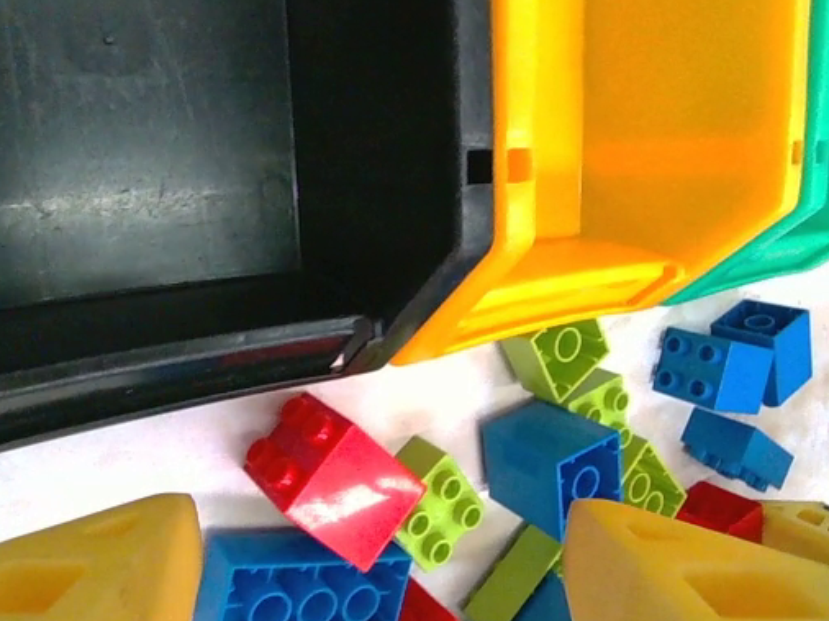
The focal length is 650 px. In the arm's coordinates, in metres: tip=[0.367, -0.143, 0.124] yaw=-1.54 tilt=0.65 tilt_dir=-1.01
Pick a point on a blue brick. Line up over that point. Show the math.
Blue brick: at (298, 600)
Where the gripper would land: (217, 401)
Offset right in the image ≈ 0.029 m
Offset up in the image ≈ -0.071 m
Image right, in the arm's axes = (cos(yaw), sin(yaw)) = (cos(-1.54), sin(-1.54)) = (0.031, -1.000)
Image up, in the arm's axes = (-sin(yaw), cos(yaw)) = (1.000, 0.031)
Move = offset right * image right + offset up * image up = 0.029 * (0.031, -1.000) + (-0.071) * (1.000, 0.031) = (-0.070, -0.031) m
Target = tip + move = (0.367, -0.143) + (-0.070, -0.031) = (0.297, -0.174) m
Length of the move = sqrt((-0.070)^2 + (-0.031)^2) = 0.077 m
Already lined up (within 0.02 m)? 0.077 >= 0.02, so no
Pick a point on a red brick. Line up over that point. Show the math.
Red brick: at (331, 474)
Where the gripper would land: (217, 401)
Offset right in the image ≈ 0.034 m
Offset up in the image ≈ -0.029 m
Image right, in the arm's axes = (cos(yaw), sin(yaw)) = (cos(-1.54), sin(-1.54)) = (0.031, -1.000)
Image up, in the arm's axes = (-sin(yaw), cos(yaw)) = (1.000, 0.031)
Move = offset right * image right + offset up * image up = 0.034 * (0.031, -1.000) + (-0.029) * (1.000, 0.031) = (-0.028, -0.035) m
Target = tip + move = (0.367, -0.143) + (-0.028, -0.035) = (0.339, -0.178) m
Length of the move = sqrt((-0.028)^2 + (-0.035)^2) = 0.045 m
Already lined up (within 0.02 m)? 0.045 >= 0.02, so no
